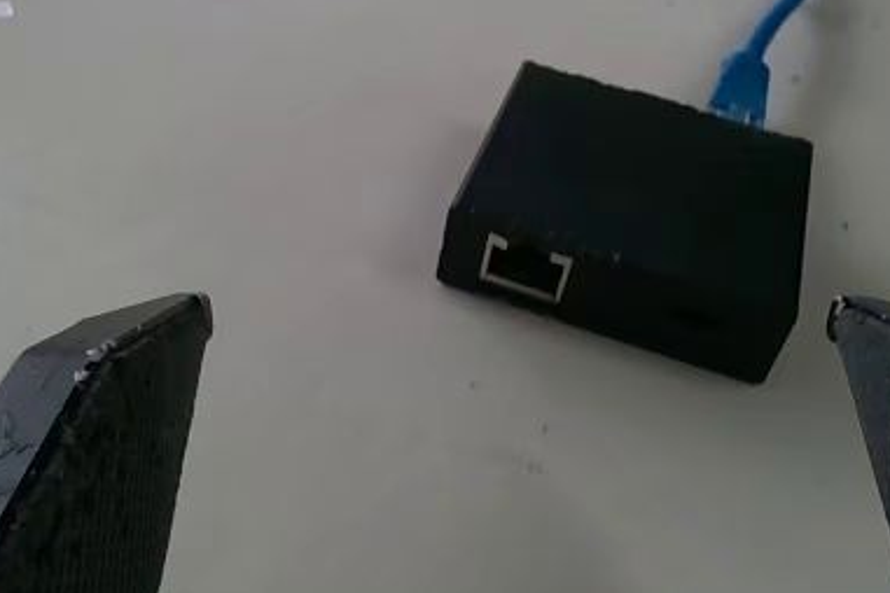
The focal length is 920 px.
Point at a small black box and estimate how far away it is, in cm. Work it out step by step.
Pixel: (631, 215)
Edges: (474, 164), (799, 268)
Apparent span = sqrt((799 - 474)^2 + (268 - 164)^2) = 341 px
True span ≈ 5.4 cm
Distance from the camera = focal length * true span / apparent span = 920 * 5.4 / 341 = 14.6 cm
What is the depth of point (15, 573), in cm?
6.0
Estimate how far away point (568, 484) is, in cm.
13.1
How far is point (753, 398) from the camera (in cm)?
14.5
